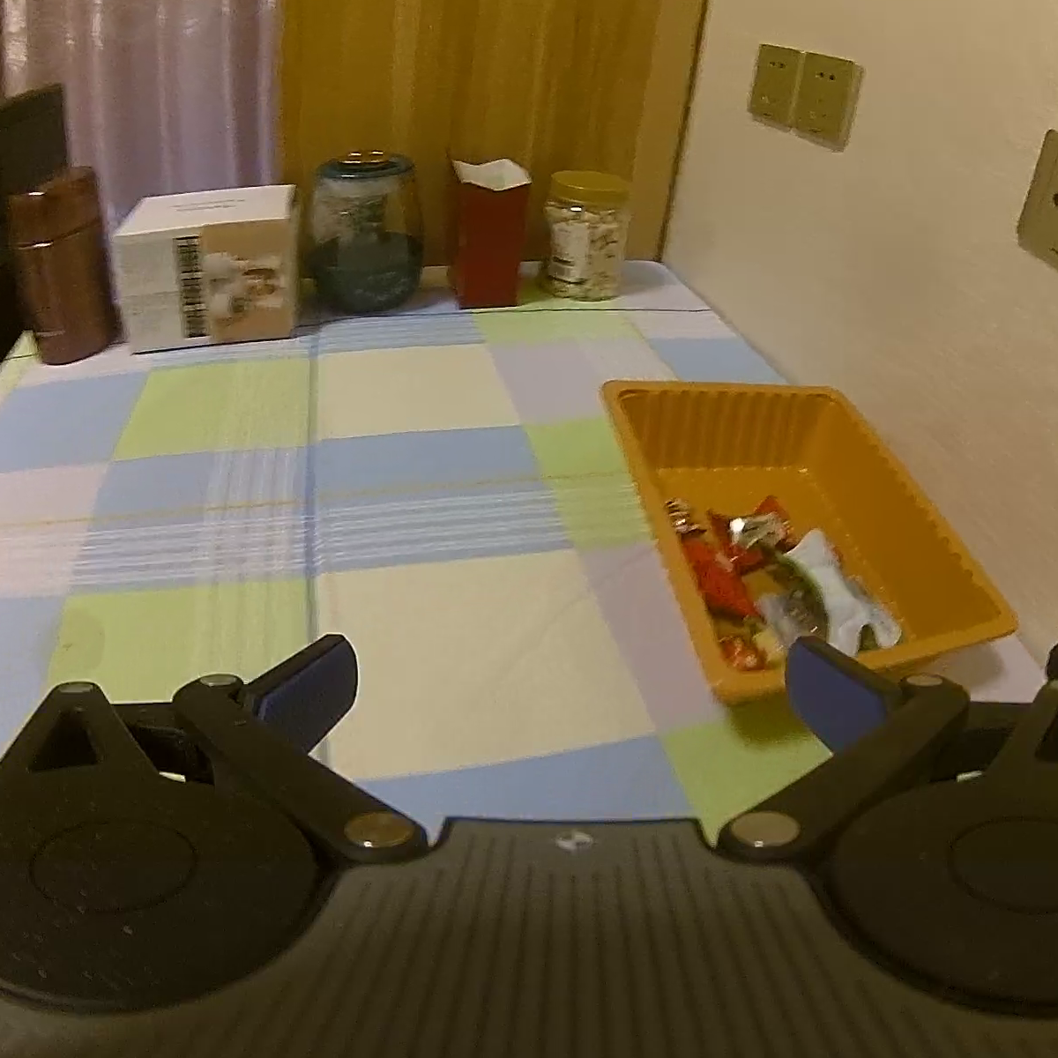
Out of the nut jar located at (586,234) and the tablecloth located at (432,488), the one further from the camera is the nut jar.
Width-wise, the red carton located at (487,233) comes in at 8cm.
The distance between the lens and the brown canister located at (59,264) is 48cm.
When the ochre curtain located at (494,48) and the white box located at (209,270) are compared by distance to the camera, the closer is the white box.
